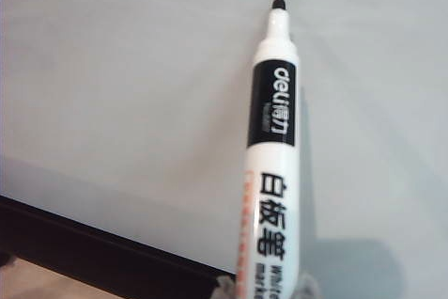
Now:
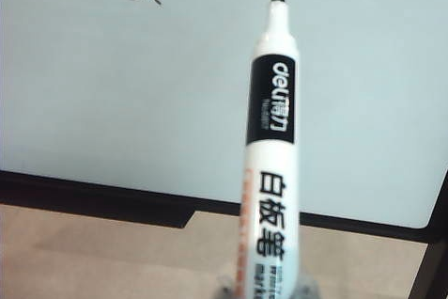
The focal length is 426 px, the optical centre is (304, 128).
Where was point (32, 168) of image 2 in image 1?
[144, 240]
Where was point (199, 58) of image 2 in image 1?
[431, 125]
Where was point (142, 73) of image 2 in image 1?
[315, 140]
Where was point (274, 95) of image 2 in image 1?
moved
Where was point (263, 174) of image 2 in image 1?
moved
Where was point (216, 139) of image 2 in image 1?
[428, 256]
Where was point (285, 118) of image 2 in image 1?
moved
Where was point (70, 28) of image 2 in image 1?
[205, 60]
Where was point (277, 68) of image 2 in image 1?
moved
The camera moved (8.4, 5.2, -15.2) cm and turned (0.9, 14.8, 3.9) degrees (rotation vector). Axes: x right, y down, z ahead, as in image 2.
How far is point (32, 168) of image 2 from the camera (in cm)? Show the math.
Same point in image 1: (144, 240)
Lens distortion: small
Without the rotation = (144, 240) rotated by (-0.9, -14.8, -3.9) degrees = (10, 280)
Disparity in y = 280 − 168 = 112 px
Pixels from centre = 280 − 128 = 152 px
Depth = (focal length × move down − pixels from centre × move ahead) ÷ disparity = (426 × 5.2 − 152 × (-15.2)) ÷ 112 = (2215.2 − (-2310.4)) ÷ 112 = 4525.6 ÷ 112 = 40.4 cm
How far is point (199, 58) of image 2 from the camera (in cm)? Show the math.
Same point in image 1: (431, 125)
Lens distortion: small
Without the rotation = (431, 125) rotated by (-0.9, -14.8, -3.9) degrees = (317, 127)
Disparity in x = 317 − 199 = 118 px
Pixels from centre = 317 − 304 = 13 px
Depth = (focal length × move right − pixels from centre × move ahead) ÷ disparity = (426 × 8.4 − 13 × (-15.2)) ÷ 118 = (3578.4 − (-197.6)) ÷ 118 = 3776 ÷ 118 = 32.0 cm
